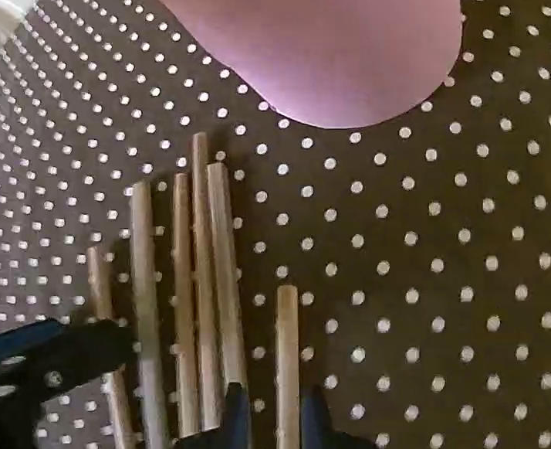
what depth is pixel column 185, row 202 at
17 cm.
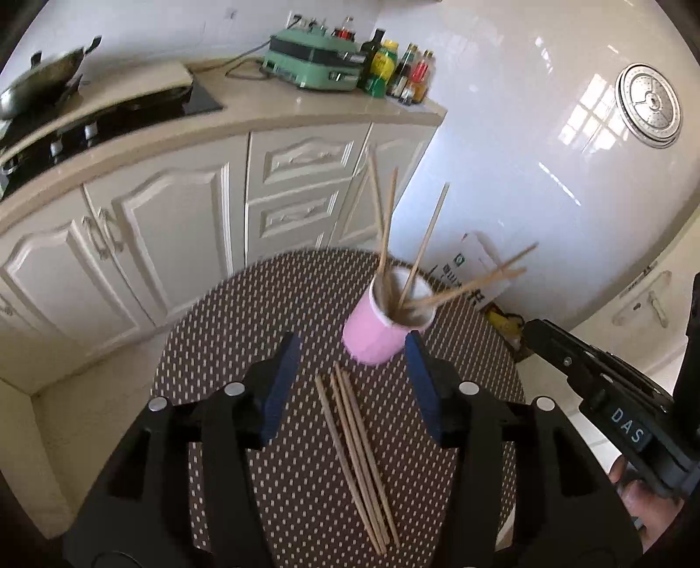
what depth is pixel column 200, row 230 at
65 cm.
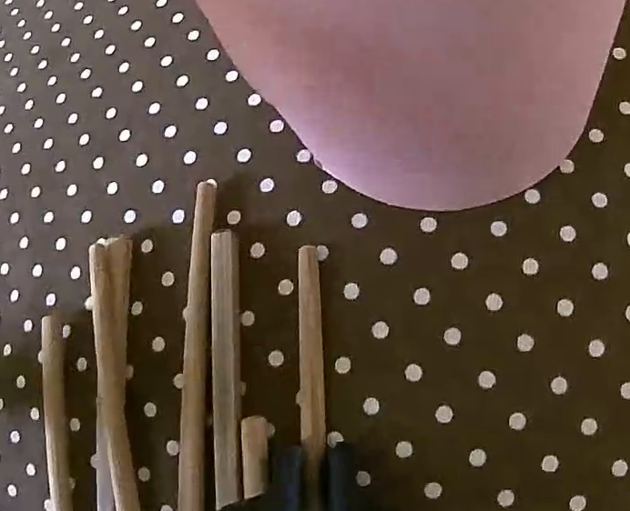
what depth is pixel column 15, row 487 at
14 cm.
